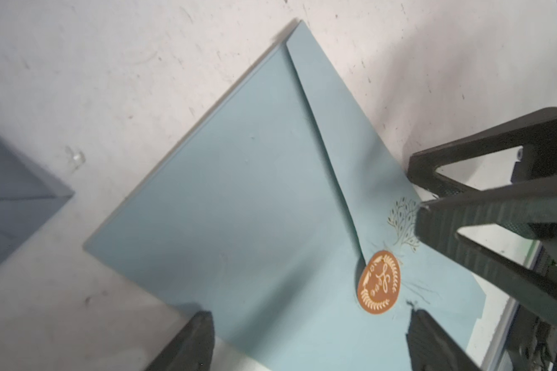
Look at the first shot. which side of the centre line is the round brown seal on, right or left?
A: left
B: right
B: right

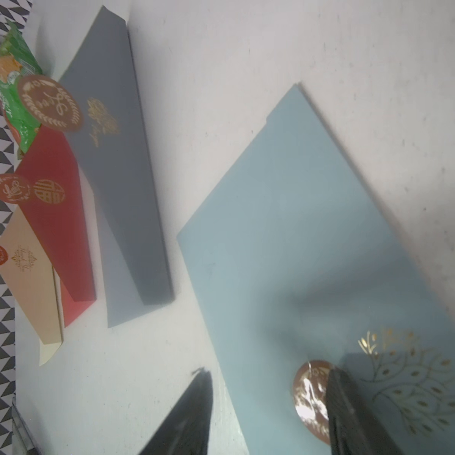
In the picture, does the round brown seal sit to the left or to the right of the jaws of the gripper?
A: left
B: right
A: left

